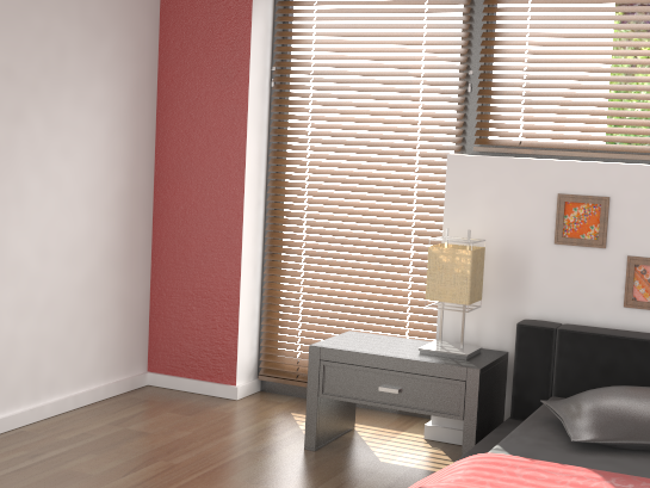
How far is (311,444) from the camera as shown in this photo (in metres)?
4.21

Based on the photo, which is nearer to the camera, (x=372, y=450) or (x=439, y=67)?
(x=372, y=450)

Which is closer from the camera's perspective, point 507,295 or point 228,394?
point 507,295

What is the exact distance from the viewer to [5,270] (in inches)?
165

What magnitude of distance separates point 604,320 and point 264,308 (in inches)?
65.9

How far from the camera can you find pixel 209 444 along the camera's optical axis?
4.23 metres

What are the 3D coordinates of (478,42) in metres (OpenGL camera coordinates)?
(0.67, 0.87, -4.59)

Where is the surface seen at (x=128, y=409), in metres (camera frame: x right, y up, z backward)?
(-0.87, -0.74, -4.69)

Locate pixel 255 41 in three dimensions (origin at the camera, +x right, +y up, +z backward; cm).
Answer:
(-32, 93, -486)

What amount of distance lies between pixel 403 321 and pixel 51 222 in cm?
161

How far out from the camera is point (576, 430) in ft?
11.0

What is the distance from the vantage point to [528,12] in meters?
4.44

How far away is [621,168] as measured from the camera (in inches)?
160

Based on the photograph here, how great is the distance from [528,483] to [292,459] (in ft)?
4.60

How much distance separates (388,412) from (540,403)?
982mm

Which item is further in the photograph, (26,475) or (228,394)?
(228,394)

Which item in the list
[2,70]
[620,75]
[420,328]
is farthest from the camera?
[420,328]

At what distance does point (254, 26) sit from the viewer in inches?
190

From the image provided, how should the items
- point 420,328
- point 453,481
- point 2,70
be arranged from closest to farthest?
point 453,481
point 2,70
point 420,328

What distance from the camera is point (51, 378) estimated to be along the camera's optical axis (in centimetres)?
452

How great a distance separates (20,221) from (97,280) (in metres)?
0.59

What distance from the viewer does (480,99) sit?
15.0 feet

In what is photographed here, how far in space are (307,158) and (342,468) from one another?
5.09 feet
